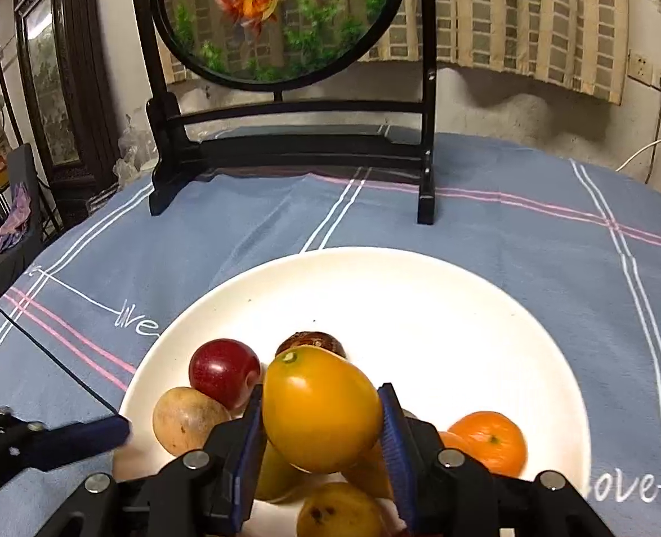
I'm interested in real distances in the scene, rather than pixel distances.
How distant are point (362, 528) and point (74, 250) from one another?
0.43 meters

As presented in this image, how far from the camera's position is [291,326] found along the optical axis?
234 mm

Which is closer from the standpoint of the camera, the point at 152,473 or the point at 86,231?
the point at 152,473

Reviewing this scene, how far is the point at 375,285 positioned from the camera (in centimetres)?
24.0

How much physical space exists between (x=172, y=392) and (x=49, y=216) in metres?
2.20

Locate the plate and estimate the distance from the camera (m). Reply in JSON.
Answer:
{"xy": [442, 299], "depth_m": 0.222}

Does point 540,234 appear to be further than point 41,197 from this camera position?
No

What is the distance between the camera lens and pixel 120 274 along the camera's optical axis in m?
0.31

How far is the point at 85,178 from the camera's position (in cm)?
122.8

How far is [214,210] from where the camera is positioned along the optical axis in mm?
382

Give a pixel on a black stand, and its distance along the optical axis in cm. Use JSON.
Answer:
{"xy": [273, 11], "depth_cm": 30.1}

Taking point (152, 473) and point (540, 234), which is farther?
point (540, 234)

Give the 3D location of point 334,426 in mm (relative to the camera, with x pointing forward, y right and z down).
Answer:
(88, 1, 43)

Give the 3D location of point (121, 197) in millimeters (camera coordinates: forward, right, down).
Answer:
(444, -311, -115)

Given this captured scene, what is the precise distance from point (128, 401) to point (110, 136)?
149.3 centimetres

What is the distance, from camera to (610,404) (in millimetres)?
157

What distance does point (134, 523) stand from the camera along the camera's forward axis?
2.15 inches

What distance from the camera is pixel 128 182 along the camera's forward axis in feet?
3.62

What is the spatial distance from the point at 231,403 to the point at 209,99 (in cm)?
123.6
